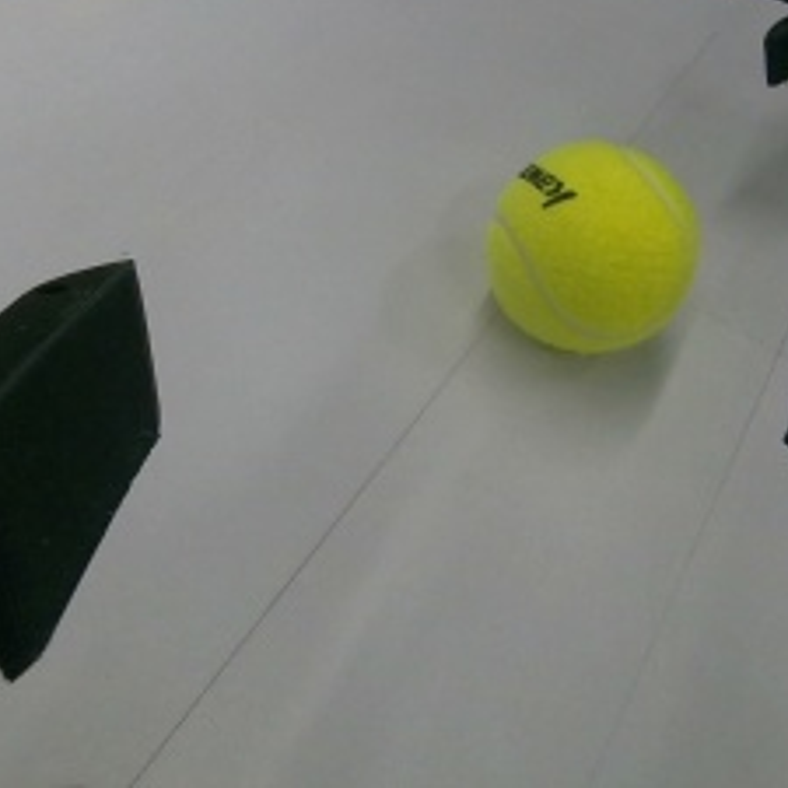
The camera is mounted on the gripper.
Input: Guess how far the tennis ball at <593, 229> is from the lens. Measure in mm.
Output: Somewhere near 215 mm.
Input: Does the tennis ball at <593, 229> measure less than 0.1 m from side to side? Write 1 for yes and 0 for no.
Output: 1
